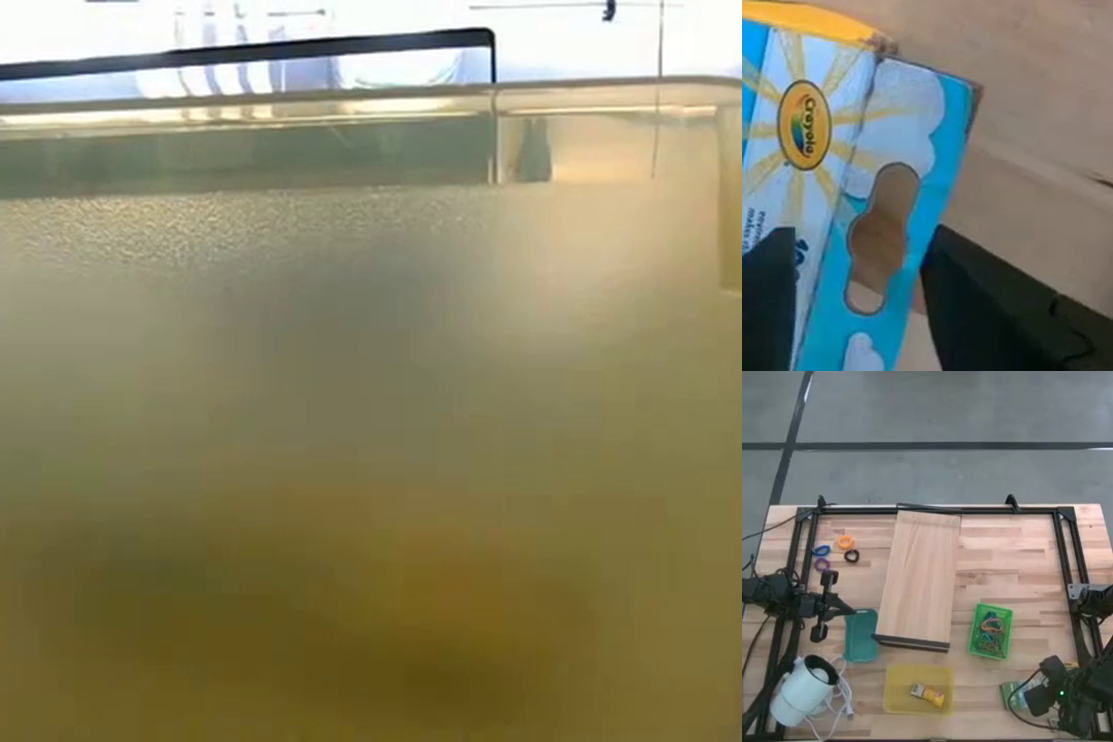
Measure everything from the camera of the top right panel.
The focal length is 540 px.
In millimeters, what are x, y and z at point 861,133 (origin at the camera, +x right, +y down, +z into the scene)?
(-12, -9, 97)

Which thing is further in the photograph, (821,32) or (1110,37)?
(1110,37)

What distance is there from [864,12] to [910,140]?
1.68 inches

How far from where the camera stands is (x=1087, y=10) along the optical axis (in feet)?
0.395

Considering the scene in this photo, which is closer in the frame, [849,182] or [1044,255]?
[849,182]

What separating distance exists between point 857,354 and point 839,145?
1.68 inches

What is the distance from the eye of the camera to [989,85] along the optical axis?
0.415 ft

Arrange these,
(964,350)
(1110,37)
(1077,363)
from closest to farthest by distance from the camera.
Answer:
(1077,363)
(964,350)
(1110,37)

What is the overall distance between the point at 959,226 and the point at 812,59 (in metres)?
0.061

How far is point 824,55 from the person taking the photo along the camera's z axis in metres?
0.094

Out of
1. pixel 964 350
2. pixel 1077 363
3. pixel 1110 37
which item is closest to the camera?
pixel 1077 363

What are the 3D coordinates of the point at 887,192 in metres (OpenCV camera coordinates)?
(-0.008, 0.001, 0.100)

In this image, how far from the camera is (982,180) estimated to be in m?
0.133

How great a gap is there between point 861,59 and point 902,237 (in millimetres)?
33

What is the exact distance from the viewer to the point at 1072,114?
0.416 ft

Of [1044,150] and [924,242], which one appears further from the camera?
[1044,150]

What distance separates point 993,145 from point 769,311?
7.5 cm

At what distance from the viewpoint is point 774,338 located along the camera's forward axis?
0.246ft

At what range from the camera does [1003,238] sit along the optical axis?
137mm

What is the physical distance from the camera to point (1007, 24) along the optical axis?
0.122 meters

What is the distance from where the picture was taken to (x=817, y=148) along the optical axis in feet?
0.320

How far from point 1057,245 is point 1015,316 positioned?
0.066 meters

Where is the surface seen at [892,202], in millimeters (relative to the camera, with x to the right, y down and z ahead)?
(-7, 3, 100)
